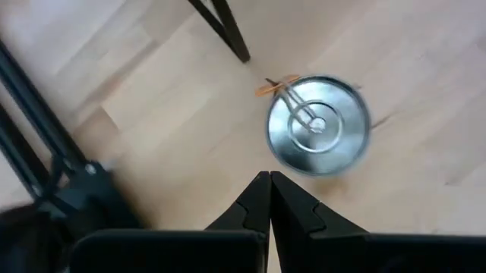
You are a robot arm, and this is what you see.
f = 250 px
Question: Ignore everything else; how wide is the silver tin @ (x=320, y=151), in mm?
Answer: about 78 millimeters

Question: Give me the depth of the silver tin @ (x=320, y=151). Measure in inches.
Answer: about 7.3 inches

